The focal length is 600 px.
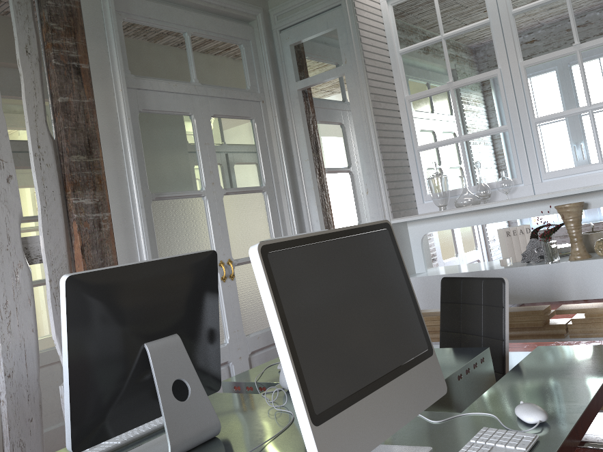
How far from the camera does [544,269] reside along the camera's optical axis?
3044 millimetres

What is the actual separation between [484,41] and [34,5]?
2907 millimetres

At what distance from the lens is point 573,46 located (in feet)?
10.3

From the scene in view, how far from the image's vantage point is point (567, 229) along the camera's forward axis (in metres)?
3.02

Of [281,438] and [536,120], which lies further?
[536,120]

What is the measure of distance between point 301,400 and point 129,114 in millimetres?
2234

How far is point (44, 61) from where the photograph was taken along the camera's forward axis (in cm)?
271

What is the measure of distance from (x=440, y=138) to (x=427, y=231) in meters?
0.58

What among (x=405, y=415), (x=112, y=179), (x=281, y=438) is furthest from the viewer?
(x=112, y=179)

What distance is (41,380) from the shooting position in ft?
13.4

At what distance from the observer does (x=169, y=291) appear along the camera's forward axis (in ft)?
5.35

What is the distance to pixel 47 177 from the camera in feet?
8.67

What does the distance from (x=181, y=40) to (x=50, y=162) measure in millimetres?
1141

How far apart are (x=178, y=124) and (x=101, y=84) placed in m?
0.52

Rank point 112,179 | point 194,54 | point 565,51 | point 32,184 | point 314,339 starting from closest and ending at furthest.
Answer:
point 314,339 → point 112,179 → point 565,51 → point 194,54 → point 32,184

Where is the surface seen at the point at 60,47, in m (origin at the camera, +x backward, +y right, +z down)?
(-2.72, -1.09, -0.81)

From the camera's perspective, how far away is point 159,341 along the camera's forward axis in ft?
5.22

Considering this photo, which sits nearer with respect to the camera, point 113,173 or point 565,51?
point 113,173

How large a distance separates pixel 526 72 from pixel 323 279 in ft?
8.64

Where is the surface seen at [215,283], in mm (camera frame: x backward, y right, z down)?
(-1786, -250, 165)

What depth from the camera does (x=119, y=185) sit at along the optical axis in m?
2.87

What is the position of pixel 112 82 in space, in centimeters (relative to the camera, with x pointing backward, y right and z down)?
(-291, -92, -69)

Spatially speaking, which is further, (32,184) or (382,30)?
(32,184)
